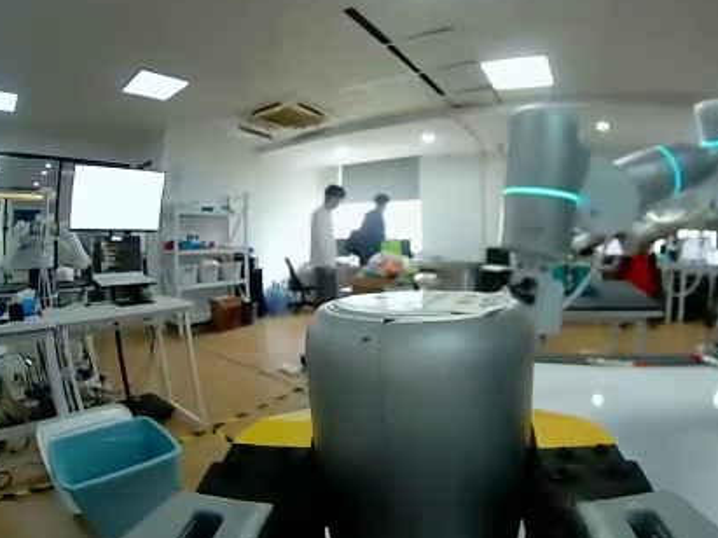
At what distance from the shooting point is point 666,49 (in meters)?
1.803

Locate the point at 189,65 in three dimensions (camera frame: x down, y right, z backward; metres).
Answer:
(-1.743, -1.602, -2.697)

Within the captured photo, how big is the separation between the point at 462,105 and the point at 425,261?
224.0 centimetres

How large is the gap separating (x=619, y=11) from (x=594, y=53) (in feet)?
2.214

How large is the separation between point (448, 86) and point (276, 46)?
1774 mm

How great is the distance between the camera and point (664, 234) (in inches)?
48.11

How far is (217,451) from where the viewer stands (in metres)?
1.678

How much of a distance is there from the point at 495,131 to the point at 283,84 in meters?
2.735

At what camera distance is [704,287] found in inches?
122.21

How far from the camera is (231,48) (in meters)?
2.513

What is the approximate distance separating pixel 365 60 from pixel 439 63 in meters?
0.658

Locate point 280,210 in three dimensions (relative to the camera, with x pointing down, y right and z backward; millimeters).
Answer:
(-887, -1237, -5626)

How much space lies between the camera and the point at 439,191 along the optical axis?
506.5cm

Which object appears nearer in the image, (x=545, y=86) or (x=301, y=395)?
(x=301, y=395)

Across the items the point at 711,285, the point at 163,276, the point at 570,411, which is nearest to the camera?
the point at 570,411

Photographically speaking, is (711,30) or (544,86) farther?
(544,86)

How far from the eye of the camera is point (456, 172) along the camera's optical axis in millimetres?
4926

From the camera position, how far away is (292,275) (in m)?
5.656

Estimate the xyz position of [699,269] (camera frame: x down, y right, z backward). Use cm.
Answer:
(6.2, 402.8, -304.6)

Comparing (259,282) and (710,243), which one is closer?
(710,243)

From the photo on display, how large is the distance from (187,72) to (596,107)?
4163 millimetres

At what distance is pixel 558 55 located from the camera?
2.405 m

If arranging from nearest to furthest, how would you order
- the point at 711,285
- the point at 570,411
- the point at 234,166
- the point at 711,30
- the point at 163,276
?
1. the point at 570,411
2. the point at 711,30
3. the point at 711,285
4. the point at 163,276
5. the point at 234,166
